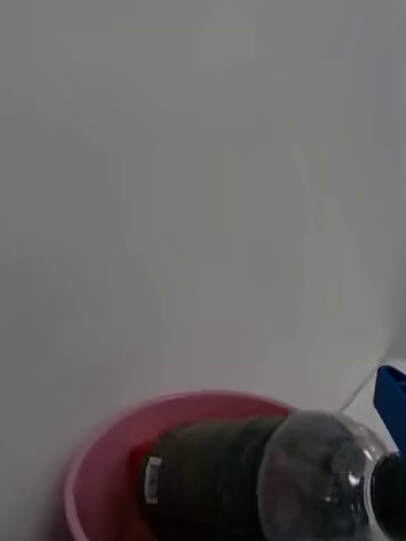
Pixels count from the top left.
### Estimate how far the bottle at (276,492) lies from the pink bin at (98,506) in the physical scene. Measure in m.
0.150

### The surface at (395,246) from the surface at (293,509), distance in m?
0.634

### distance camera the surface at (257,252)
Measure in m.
0.478

